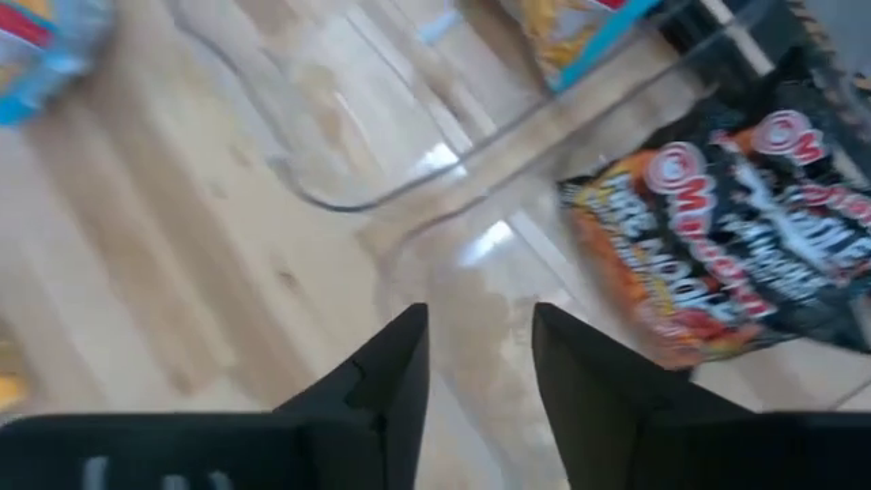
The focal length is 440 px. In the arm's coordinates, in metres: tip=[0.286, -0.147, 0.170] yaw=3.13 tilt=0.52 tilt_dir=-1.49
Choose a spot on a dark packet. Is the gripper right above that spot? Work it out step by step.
Dark packet: pixel (735, 244)
Where the gripper would land: (475, 319)
Gap right in the picture ≈ 0.118 m
Gap up in the picture ≈ 0.034 m
Picture right, in the arm's axes = (cos(yaw), sin(yaw)) = (cos(3.13), sin(3.13)) = (-1.000, 0.012)
Picture up, in the arm's axes = (-sin(yaw), cos(yaw)) = (-0.012, -1.000)
Move = gap right · picture right + gap up · picture up = 0.118 · (-1.000, 0.012) + 0.034 · (-0.012, -1.000) = (-0.118, -0.033) m
Goal = tip + move = (0.286, -0.147) + (-0.118, -0.033) = (0.168, -0.180) m
Distance to move = √((-0.118)² + (-0.033)²) = 0.123 m
Lined up (within 0.02 m)? 0.123 ≥ 0.02, so no
